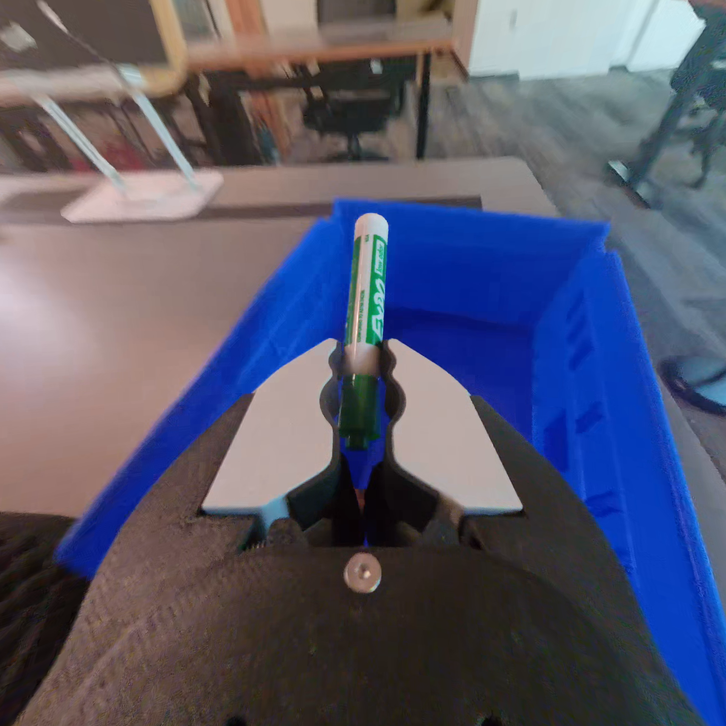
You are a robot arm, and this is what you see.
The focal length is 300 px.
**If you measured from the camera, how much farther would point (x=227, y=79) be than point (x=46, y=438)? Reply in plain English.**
112.4 centimetres behind.

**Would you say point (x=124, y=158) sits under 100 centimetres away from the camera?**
no

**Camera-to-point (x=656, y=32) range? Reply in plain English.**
Close to 308.6 centimetres.

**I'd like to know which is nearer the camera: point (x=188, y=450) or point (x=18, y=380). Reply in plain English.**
point (x=188, y=450)

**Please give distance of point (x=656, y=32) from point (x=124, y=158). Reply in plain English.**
I'd say 511.4 centimetres.

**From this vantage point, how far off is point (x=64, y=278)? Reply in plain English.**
39.5 centimetres from the camera.

